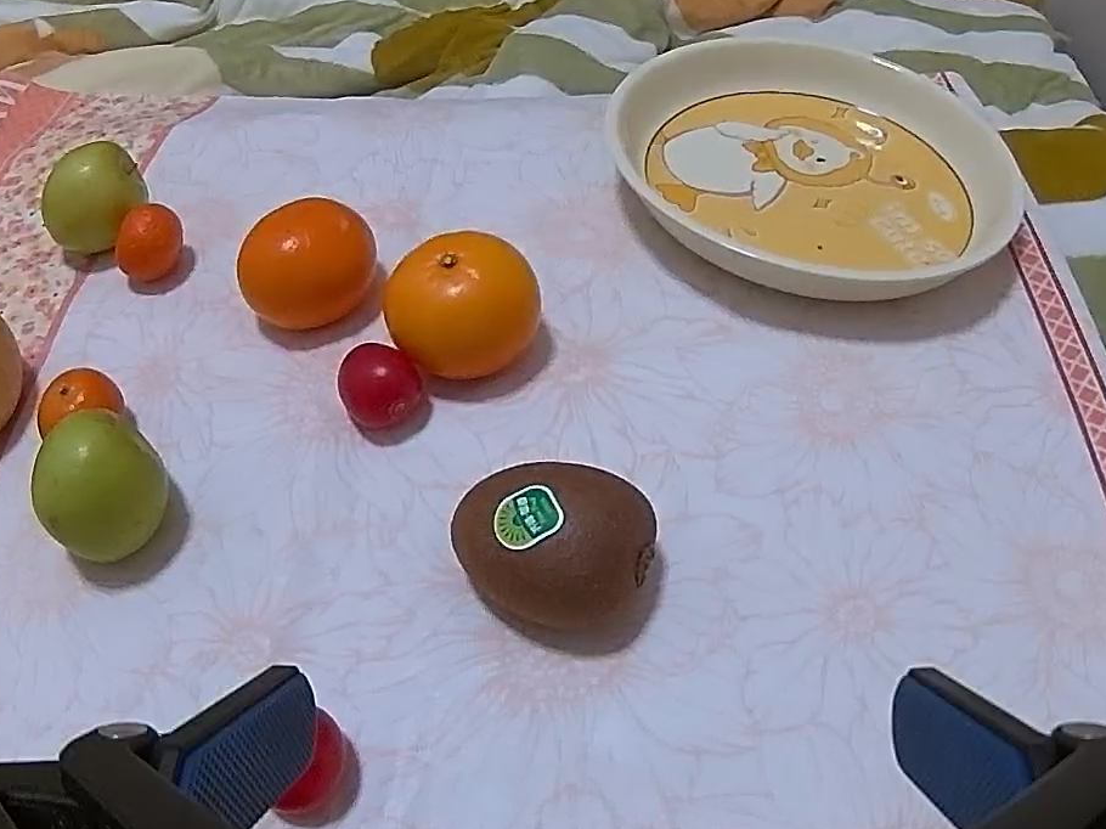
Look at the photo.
Operator: What's the small red fruit located at column 378, row 384's width?
Robot: 0.030 metres
Operator: From the camera's point of view, which is nearer: the cream oval dish or the green sticker?
Robot: the green sticker
